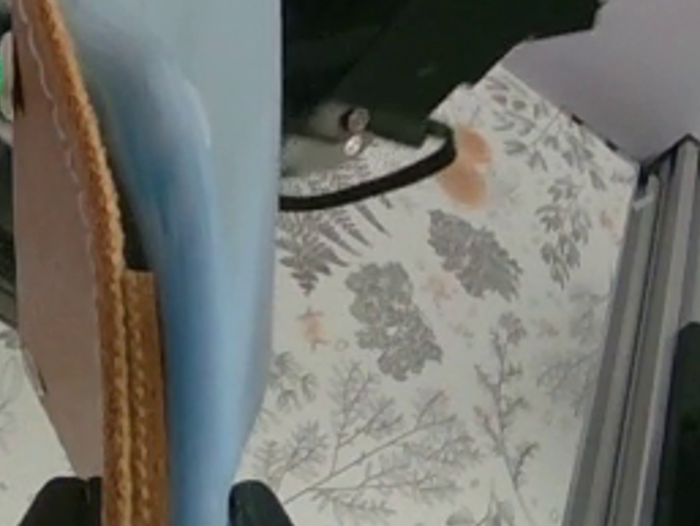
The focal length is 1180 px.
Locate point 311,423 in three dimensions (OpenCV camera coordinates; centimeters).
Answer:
(-1.9, 6.9, 52.9)

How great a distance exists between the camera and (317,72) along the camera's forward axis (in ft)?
0.900

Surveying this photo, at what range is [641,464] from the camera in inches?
25.45

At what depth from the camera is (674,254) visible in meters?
0.792

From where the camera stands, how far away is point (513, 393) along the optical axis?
0.621 m

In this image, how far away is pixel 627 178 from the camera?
827mm

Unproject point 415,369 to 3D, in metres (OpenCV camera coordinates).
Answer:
(0.028, 0.049, 0.590)

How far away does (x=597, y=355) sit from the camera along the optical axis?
0.684m

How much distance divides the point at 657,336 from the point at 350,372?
23.9 centimetres

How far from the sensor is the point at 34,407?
44.8cm

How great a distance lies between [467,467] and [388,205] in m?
0.152

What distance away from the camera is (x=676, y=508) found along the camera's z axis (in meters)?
0.624

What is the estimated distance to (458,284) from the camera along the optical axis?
649 millimetres

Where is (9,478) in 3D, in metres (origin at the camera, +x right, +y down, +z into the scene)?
(-0.124, 0.078, 0.425)
